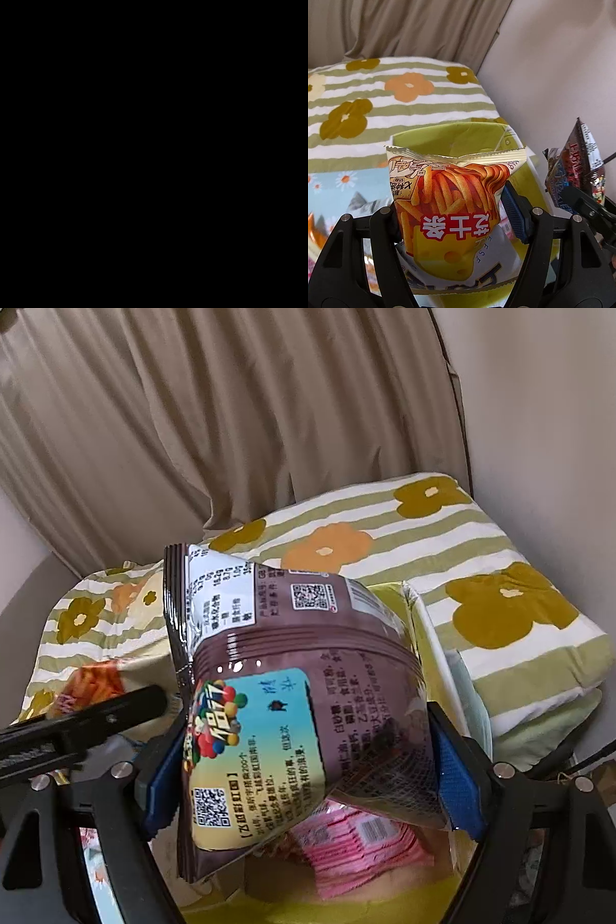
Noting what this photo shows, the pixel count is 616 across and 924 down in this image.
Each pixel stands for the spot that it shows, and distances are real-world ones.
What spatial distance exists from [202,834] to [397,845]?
0.204 metres

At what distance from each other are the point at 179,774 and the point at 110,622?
1.362 metres

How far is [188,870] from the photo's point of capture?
6.1 centimetres

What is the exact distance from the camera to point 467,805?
0.209 ft

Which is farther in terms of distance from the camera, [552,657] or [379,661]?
[552,657]

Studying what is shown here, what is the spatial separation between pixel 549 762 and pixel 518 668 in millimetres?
354

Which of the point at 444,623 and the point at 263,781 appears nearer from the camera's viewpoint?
the point at 263,781

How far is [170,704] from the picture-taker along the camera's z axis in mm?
155

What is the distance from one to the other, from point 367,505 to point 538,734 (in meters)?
0.875

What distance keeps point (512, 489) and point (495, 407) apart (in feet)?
0.927

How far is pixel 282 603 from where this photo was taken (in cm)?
8.7

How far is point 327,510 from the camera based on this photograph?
1.074 metres

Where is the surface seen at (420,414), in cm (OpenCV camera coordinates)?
(44.2, -80.6, 99.7)

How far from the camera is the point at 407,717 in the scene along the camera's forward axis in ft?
0.270

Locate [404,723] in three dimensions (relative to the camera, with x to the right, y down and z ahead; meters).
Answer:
(0.027, 0.030, 0.080)

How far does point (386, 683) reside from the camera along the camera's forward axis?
0.083m

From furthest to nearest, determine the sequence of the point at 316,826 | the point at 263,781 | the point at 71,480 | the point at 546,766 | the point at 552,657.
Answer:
the point at 71,480, the point at 546,766, the point at 552,657, the point at 316,826, the point at 263,781

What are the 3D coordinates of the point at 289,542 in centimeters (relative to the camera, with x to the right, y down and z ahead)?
(-6.5, -25.1, 104.6)

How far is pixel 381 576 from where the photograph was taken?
0.775m

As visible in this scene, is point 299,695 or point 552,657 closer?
point 299,695

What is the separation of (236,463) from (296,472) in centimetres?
26.1

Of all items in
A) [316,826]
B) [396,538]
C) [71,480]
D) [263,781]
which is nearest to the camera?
[263,781]

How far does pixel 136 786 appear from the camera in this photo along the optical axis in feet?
0.209
